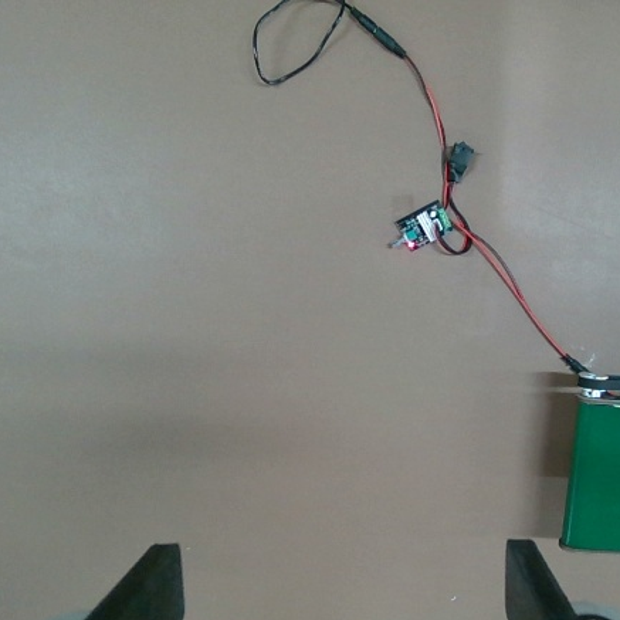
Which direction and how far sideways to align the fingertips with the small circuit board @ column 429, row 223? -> From here, 58 mm to the right.
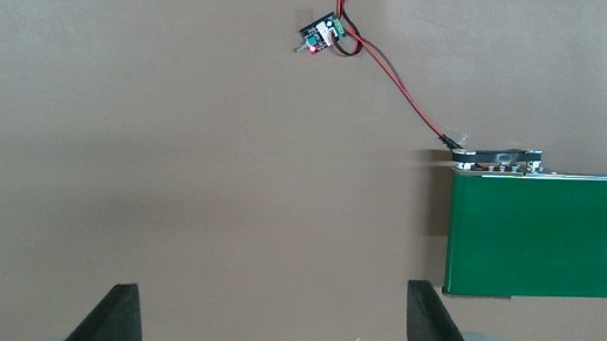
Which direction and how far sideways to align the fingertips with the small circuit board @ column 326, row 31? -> From here, 36 mm to the right.
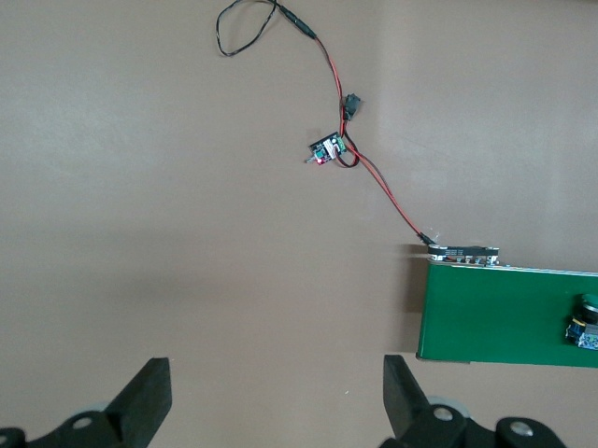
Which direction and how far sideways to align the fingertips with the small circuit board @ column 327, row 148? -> From here, 49 mm to the right.
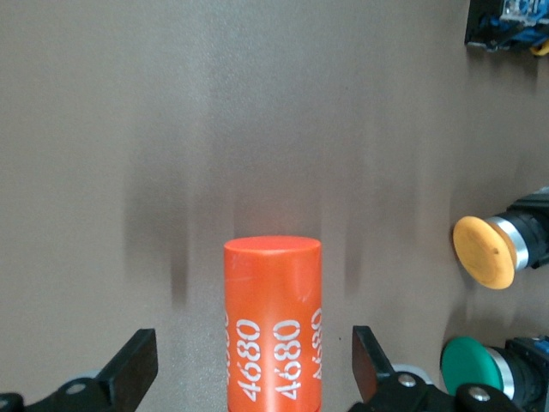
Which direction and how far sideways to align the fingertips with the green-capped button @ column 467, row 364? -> From here, 110 mm to the right.
